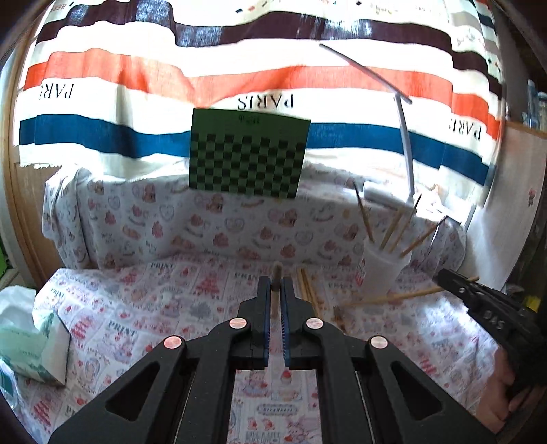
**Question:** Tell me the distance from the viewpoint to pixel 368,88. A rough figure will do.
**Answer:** 0.34 meters

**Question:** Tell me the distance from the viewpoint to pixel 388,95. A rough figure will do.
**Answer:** 0.34 meters

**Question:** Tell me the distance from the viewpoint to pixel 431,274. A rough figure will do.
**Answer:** 0.45 meters

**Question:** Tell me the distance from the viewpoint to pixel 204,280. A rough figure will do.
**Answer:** 0.34 meters

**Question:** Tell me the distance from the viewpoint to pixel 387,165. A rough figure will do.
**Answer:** 0.43 meters

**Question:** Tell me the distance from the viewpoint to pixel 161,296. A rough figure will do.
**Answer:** 0.28 meters

